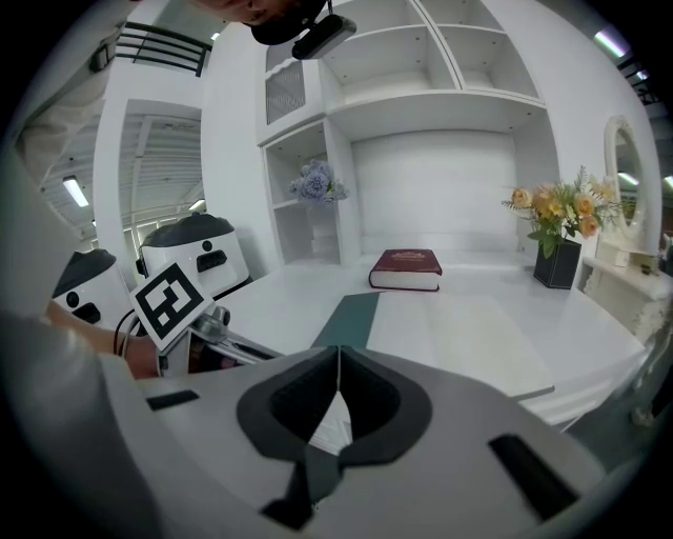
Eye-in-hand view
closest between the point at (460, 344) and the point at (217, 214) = the point at (460, 344)
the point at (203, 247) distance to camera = 24.3 in
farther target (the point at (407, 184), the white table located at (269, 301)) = the point at (407, 184)
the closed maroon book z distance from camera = 13.3 in
